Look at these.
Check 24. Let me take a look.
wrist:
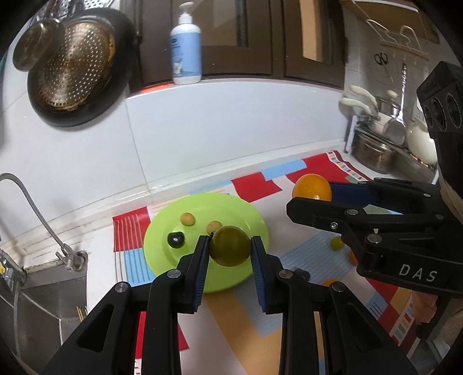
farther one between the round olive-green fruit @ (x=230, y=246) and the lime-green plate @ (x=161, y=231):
The lime-green plate.
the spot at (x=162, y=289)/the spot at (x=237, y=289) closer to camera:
The spot at (x=162, y=289).
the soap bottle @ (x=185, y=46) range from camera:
9.0 in.
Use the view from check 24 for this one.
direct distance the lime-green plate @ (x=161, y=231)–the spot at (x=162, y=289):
10.2 in.
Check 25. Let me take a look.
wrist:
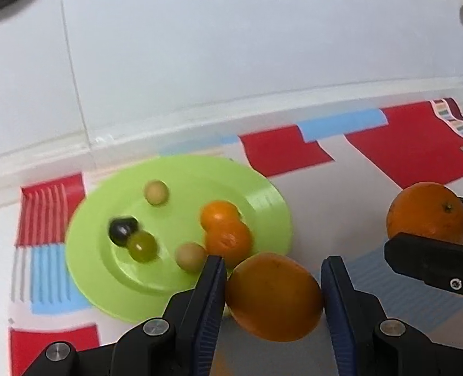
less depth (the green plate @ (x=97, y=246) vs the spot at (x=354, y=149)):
The green plate @ (x=97, y=246).
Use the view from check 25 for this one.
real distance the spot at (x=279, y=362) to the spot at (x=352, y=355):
6.8 in.
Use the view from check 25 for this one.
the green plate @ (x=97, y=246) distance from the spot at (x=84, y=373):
9.7 in.
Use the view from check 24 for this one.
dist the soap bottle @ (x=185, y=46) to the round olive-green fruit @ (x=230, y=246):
13.2 in.
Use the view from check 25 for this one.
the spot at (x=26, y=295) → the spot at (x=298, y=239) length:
10.4 in.
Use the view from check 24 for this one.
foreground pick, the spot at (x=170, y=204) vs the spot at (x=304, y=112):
The spot at (x=170, y=204).
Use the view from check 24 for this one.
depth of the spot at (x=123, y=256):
10.3 in.
